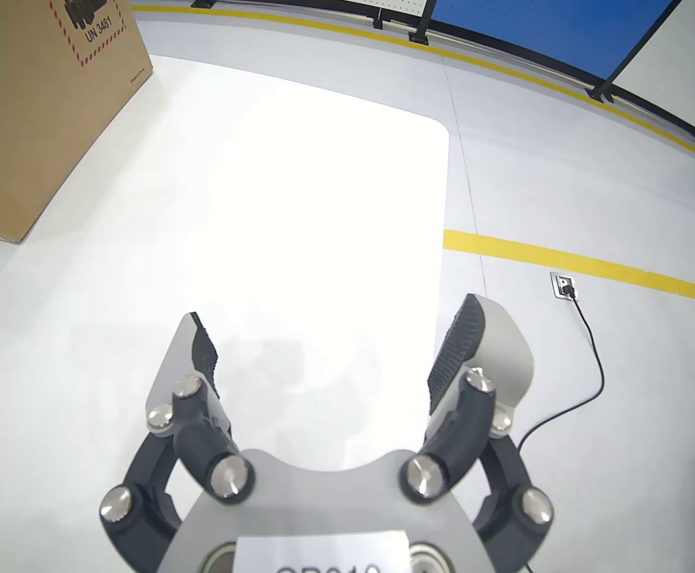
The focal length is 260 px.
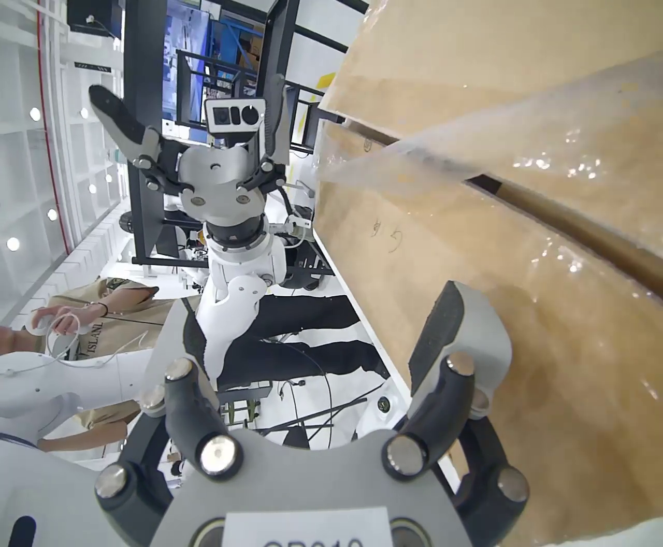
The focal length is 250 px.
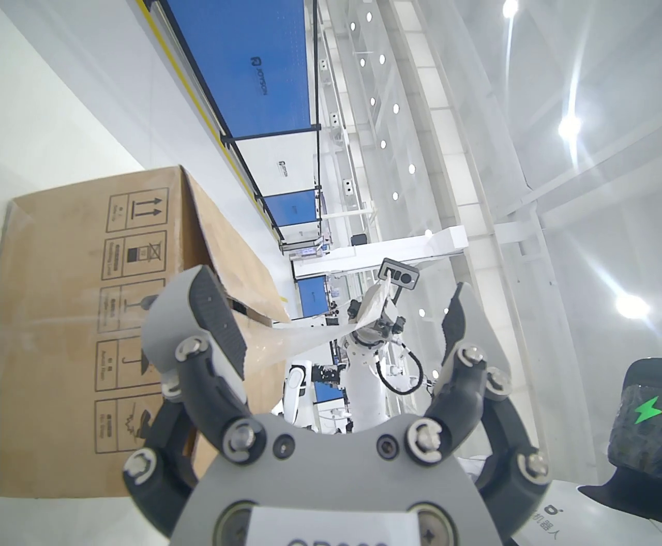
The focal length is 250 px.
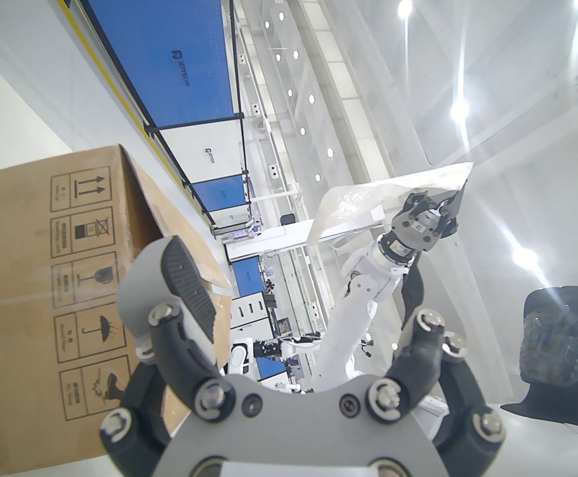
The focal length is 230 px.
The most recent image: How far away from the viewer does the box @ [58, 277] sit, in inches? 6.7
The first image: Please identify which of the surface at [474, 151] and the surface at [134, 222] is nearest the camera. surface at [134, 222]
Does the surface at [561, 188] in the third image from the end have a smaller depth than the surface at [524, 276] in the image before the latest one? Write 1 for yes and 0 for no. 1
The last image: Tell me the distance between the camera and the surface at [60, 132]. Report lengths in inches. 50.3
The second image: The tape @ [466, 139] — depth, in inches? 3.8
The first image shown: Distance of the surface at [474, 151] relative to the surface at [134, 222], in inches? 60.2
